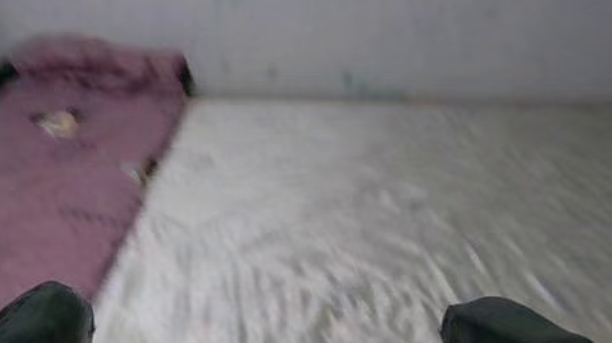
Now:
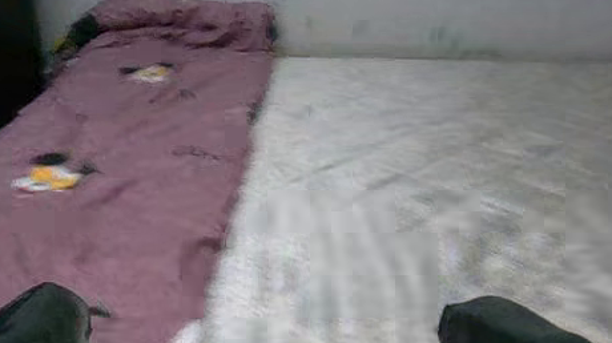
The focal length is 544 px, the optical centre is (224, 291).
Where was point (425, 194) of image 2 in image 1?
[291, 254]
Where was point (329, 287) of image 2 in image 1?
out of view
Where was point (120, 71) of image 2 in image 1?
[29, 118]
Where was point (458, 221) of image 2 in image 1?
[314, 284]
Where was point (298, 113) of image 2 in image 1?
[196, 164]
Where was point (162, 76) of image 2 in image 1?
[68, 125]
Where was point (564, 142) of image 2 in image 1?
[438, 195]
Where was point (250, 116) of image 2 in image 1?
[149, 168]
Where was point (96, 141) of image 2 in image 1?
out of view
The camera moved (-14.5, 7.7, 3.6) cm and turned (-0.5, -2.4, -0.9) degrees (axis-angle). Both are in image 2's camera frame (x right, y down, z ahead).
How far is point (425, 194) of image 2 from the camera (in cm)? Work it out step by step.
Match in image 1: (291, 254)
Lens distortion: small
Corrected for the turn = (291, 254) rotated by (0.5, 2.4, 0.9) degrees = (315, 250)
Shift in x = 315 − 425 = -110 px
Pixels from centre = 315 − 224 = 91 px
Depth = (focal length × move right − pixels from centre × move ahead) ÷ shift = (544 × (-14.5) − 91 × 3.6) ÷ (-110) = (-7888 − 327.6) ÷ (-110) = -8215.6 ÷ (-110) = 74.7 cm
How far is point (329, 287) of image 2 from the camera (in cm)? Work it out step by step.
Match in image 1: out of view, so can't triangulate
Depth ≈ 58.2 cm
